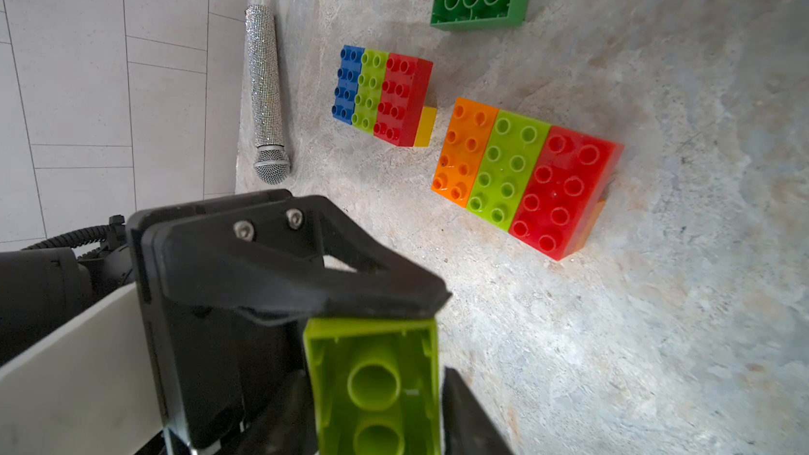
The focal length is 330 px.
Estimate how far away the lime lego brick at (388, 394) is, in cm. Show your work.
Real span: about 3.3 cm
Opposite edges: (313, 396), (438, 393)
Span in pixels = sqrt((438 - 313)^2 + (396 - 393)^2) = 125 px
Distance = focal length * real span / span in pixels = 330 * 3.3 / 125 = 8.7 cm
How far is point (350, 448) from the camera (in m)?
0.091
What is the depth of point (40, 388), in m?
0.092
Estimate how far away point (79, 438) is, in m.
0.099
